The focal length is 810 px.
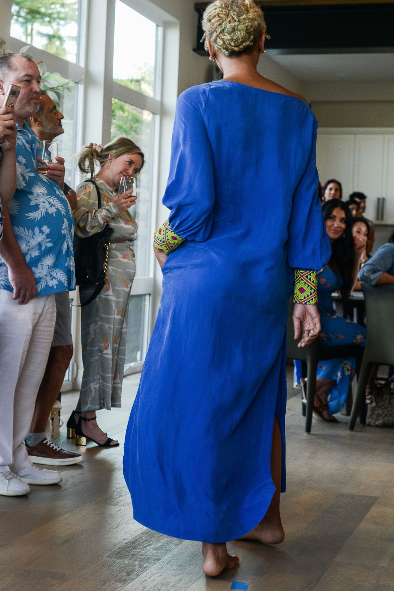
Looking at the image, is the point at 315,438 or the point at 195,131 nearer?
the point at 195,131

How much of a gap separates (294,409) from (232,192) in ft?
10.9

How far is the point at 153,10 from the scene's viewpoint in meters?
6.75

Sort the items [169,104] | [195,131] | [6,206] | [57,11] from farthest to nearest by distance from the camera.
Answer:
[169,104], [57,11], [6,206], [195,131]

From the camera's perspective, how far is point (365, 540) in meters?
2.73

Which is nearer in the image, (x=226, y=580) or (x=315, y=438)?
(x=226, y=580)

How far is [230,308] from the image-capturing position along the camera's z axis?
90.0 inches

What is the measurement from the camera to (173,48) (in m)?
7.07

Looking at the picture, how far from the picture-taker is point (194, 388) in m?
2.29

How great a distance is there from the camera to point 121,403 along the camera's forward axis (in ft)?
15.4

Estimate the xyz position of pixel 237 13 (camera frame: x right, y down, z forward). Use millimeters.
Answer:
(115, -799, 2293)

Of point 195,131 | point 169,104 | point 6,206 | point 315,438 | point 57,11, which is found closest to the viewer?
point 195,131

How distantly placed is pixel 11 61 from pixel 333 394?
3.04 m

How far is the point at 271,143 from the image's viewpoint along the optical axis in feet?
7.48

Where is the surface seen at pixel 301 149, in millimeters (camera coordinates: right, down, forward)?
(300, -416, 2320)

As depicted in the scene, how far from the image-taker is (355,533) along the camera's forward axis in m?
2.80

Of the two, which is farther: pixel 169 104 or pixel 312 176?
pixel 169 104

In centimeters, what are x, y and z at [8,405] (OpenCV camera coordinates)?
(-71, 41, 306)

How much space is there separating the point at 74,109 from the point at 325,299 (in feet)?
7.80

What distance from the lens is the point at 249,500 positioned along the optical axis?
2.36m

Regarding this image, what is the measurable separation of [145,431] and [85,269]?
1.64m

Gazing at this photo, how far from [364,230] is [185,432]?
213 inches

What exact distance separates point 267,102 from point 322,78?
826 cm
